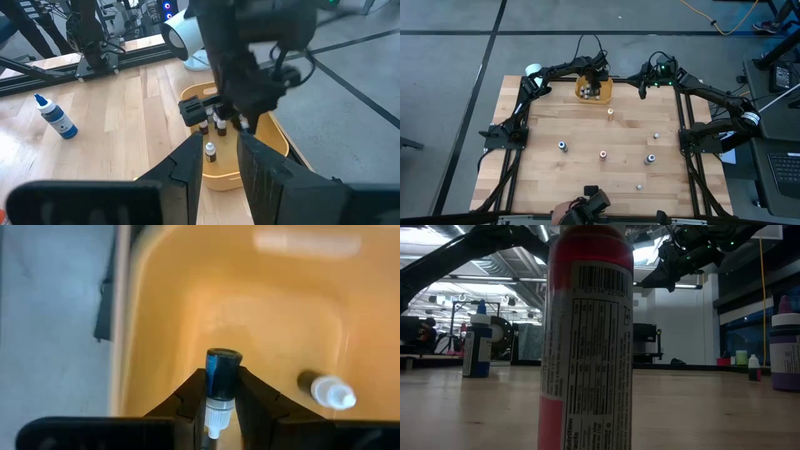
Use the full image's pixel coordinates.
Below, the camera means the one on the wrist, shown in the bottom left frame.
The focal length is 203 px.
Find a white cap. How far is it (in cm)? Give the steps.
Location: (328, 391)
Edges: (333, 376), (333, 408)
Apparent size = 408 - 376 = 32 px
Real size ≈ 1.9 cm
Distance = focal length * real size / apparent size = 203 * 1.9 / 32 = 12.1 cm
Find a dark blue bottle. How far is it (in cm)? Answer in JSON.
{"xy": [222, 375], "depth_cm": 9.0}
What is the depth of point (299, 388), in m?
0.152
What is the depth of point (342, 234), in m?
0.150
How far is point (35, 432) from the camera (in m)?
0.035
